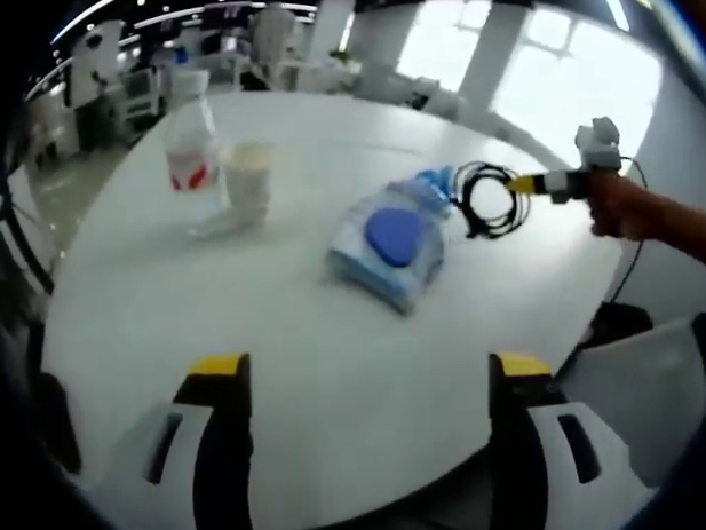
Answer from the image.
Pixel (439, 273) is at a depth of 11 inches.
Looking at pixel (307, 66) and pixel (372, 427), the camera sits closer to pixel (372, 427).
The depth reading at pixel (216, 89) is 57 inches.
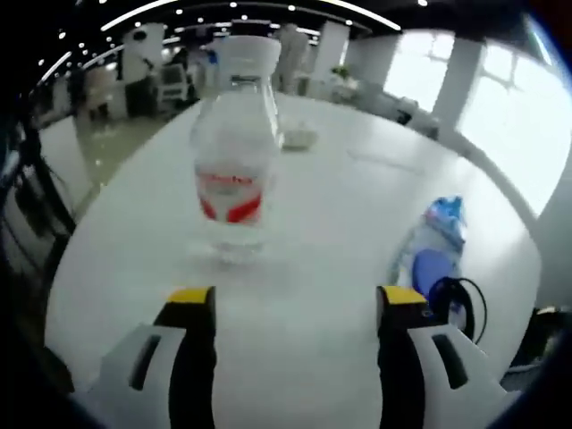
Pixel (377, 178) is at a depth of 14 inches.
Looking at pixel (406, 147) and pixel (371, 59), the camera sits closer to pixel (406, 147).
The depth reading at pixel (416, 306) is 3 inches.
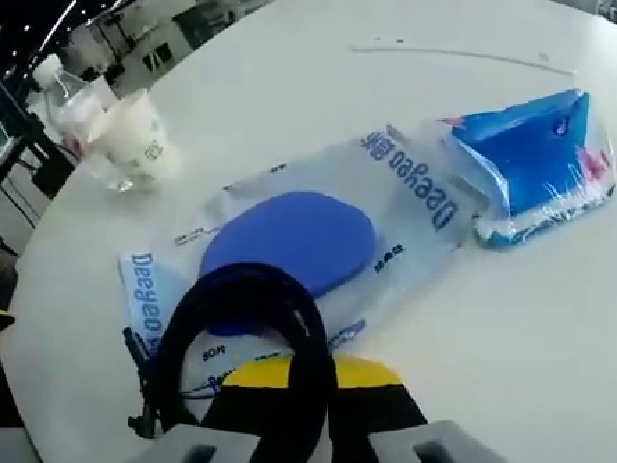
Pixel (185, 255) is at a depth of 7 inches.
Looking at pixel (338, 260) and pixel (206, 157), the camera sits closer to pixel (338, 260).
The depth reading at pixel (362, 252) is 6 inches.
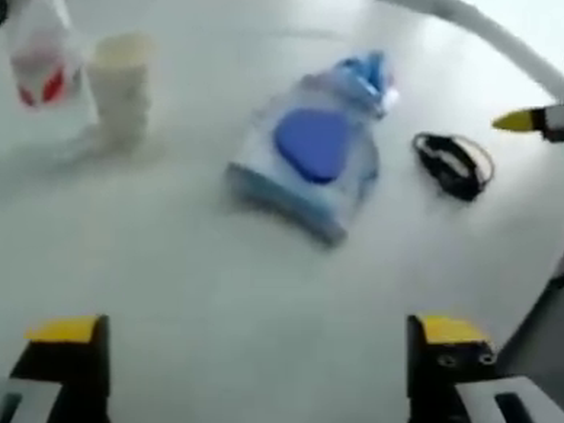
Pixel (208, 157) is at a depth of 10 inches.
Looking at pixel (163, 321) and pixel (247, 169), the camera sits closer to pixel (163, 321).
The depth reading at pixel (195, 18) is 19 inches.
